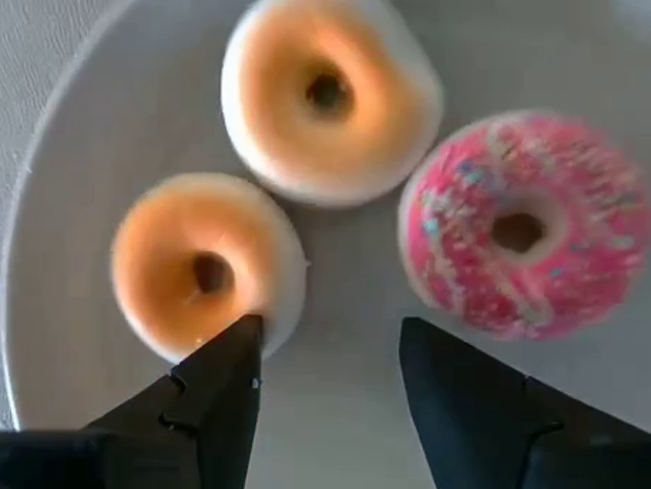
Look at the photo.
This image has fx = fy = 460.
Input: What do the fingertips have to move, sideways, up/down and forward/back, to reach the beige round plate located at x=51, y=227? A rough figure will do. Reply in plain English.
Output: In the end effector's own frame, reaching the beige round plate located at x=51, y=227 takes a move of 0.09 metres left, 0.02 metres up and 0.04 metres forward.
